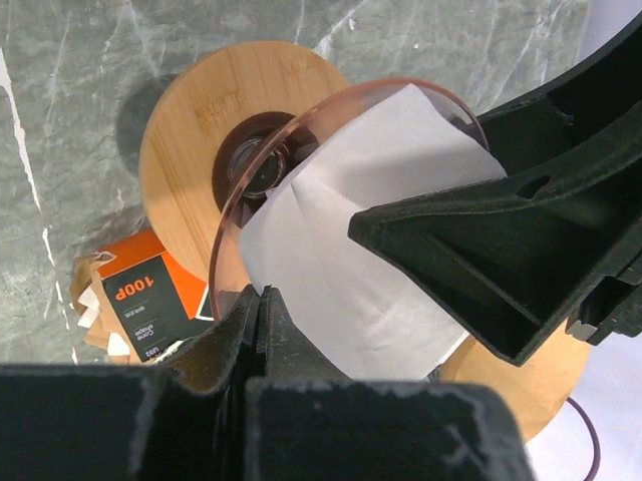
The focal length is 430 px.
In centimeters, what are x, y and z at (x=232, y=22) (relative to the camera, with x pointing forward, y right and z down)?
(31.0, -6.5, -15.9)

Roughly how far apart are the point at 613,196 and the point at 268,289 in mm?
95

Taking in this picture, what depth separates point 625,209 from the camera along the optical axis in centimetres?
11.4

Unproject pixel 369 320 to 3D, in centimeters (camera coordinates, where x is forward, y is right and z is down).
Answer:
(18.1, 2.0, 3.3)

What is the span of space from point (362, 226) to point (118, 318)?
190 millimetres

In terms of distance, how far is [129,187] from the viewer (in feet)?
1.004

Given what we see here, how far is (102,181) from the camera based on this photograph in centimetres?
29.4

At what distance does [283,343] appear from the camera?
0.302 feet

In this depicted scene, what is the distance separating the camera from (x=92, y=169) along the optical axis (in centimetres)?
28.8

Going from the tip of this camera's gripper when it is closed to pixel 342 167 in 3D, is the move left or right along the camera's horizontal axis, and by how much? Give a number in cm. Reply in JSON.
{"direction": "right", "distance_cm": 2.7}

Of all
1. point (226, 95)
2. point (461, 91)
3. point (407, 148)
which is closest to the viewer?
point (407, 148)

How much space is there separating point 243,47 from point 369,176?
3.11 inches

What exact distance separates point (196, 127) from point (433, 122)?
0.095 metres

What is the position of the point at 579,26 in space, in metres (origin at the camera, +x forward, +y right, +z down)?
(0.537, 0.303, -0.253)

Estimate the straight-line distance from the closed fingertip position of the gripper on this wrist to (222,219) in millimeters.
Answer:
59

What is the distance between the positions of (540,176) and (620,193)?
1.9 cm

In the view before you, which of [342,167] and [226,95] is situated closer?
[342,167]

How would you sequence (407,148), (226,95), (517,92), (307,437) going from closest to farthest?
(307,437)
(407,148)
(226,95)
(517,92)

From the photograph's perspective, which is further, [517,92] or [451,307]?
[517,92]

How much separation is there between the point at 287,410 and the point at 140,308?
10.92 inches

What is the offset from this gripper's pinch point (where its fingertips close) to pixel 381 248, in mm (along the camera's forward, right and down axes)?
(25, 43, -15)

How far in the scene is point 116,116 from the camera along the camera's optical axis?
11.26 inches

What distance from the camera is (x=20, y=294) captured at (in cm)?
28.6

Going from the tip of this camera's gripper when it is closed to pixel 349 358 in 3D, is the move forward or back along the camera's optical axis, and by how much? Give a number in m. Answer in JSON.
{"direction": "forward", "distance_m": 0.028}

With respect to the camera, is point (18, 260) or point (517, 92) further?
point (517, 92)

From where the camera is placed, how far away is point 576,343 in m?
0.260

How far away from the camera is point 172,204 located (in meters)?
0.184
